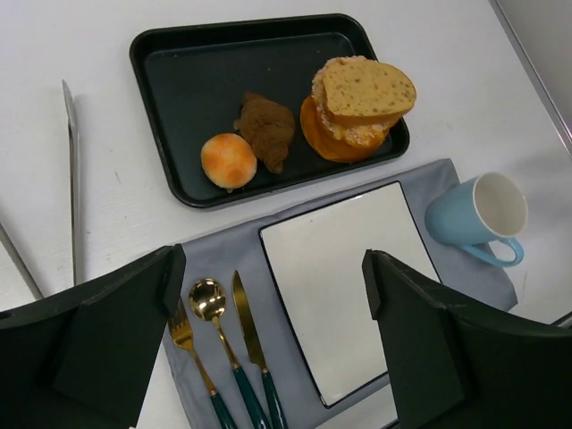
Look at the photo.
From the bread at pixel (227,156) to the cup at pixel (477,221) it is thirty centimetres.
To fit around the bread at pixel (227,156), the fingers should spread six centimetres.
